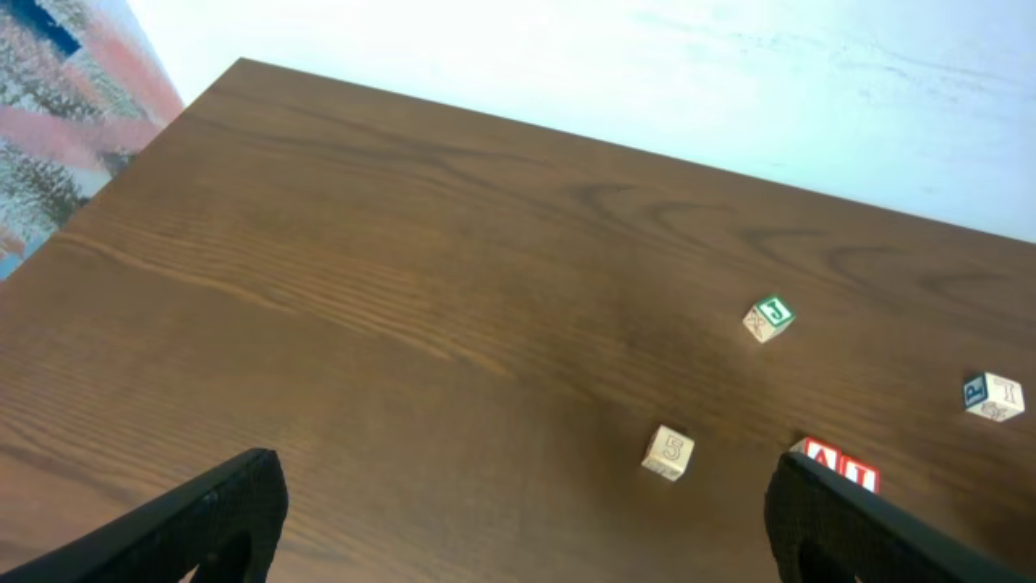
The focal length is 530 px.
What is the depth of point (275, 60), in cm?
75.4
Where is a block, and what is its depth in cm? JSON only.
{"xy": [994, 399], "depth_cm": 46.6}
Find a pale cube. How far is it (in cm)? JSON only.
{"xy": [771, 316], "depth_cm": 50.2}
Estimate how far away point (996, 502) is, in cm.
44.3
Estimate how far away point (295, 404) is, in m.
0.463
